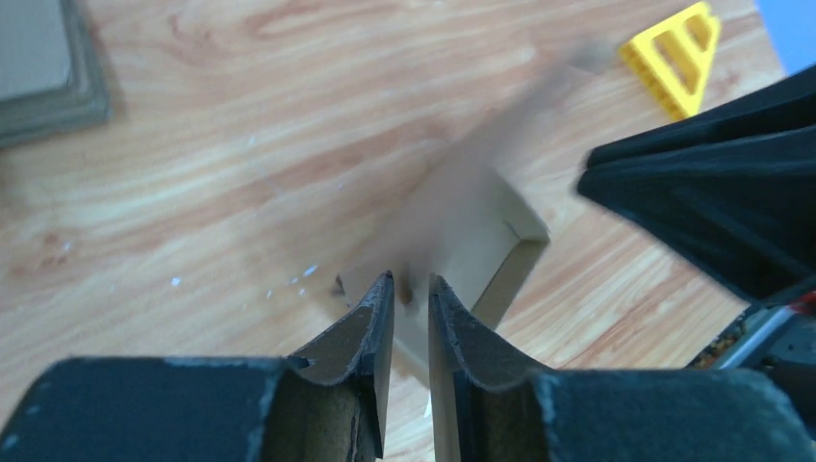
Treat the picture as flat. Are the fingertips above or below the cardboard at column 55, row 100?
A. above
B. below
B.
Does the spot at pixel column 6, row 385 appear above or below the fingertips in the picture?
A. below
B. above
A.
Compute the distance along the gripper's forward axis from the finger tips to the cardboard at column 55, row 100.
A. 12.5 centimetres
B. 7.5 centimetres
B.
